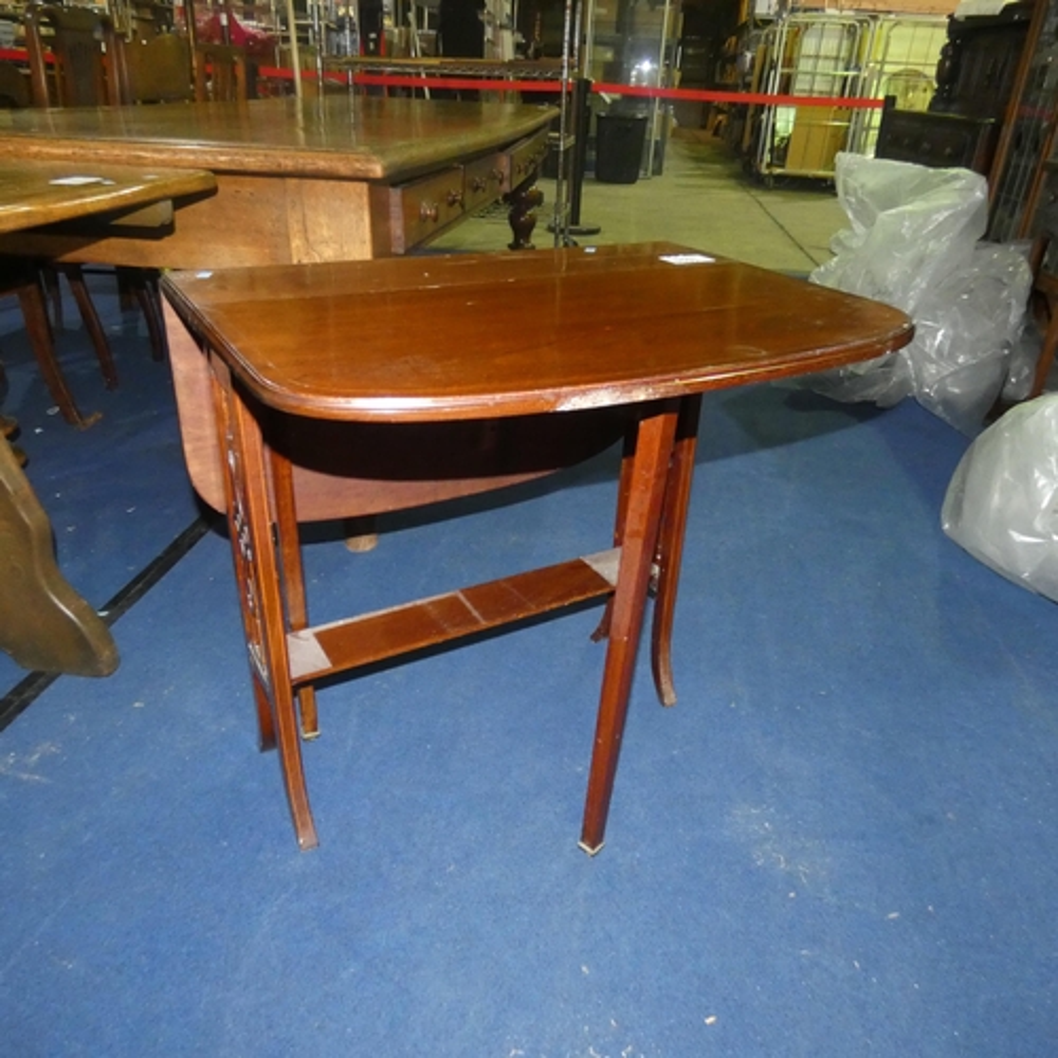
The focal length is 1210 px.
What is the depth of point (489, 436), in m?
1.70
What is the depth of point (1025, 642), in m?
1.93
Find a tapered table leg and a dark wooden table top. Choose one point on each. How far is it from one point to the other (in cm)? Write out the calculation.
Tapered table leg: at (261, 593), depth: about 140.4 cm
Dark wooden table top: at (519, 333), depth: about 129.2 cm
Offset in the image plane: about 41.3 cm
Depth offset = 140.4 - 129.2 = 11.2 cm
Total distance = sqrt(offset in the image plane^2 + depth offset^2) = sqrt(41.3^2 + 11.2^2) = 42.8 cm
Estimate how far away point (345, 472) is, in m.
1.64
